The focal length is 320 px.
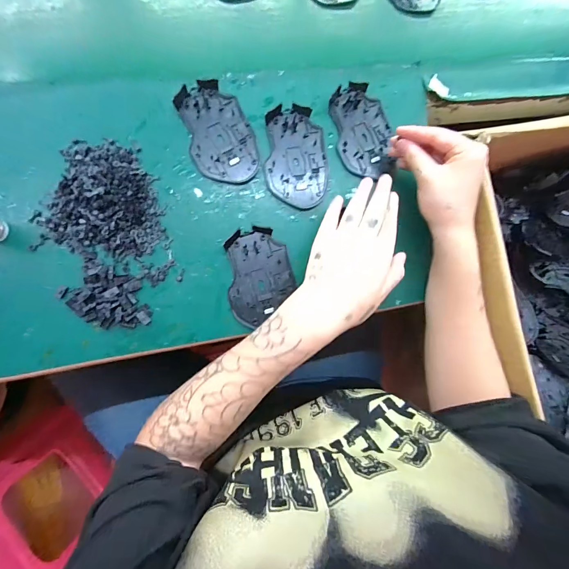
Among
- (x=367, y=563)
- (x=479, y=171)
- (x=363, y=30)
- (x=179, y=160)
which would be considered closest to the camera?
(x=367, y=563)

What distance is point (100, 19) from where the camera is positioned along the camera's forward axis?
354mm

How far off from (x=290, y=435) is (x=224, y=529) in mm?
137

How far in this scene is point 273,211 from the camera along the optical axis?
368mm

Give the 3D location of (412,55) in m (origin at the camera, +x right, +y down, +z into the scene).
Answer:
(0.164, -0.293, 0.410)

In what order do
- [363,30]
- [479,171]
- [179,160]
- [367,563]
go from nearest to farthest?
[367,563]
[479,171]
[179,160]
[363,30]

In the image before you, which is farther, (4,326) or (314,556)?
(4,326)

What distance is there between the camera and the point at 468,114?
433 millimetres

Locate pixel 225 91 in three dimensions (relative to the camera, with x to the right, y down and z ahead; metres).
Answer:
(-0.067, -0.219, 0.364)

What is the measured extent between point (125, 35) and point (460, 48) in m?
0.416

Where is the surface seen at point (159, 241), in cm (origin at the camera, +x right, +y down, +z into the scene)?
(-13.4, -4.6, 34.5)

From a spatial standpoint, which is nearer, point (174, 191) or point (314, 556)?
point (314, 556)

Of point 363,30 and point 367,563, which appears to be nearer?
point 367,563

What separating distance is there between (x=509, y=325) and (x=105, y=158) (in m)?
0.461

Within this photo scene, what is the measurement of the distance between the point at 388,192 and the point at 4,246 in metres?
0.401

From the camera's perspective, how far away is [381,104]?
39.6 centimetres

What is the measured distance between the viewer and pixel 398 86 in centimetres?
40.1

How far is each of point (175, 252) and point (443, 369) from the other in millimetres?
320

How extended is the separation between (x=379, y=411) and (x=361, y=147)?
30.3cm

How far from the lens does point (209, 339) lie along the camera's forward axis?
346 millimetres

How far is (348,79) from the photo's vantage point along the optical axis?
0.390m

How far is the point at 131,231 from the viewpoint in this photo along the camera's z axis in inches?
13.20

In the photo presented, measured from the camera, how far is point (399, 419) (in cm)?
32.6
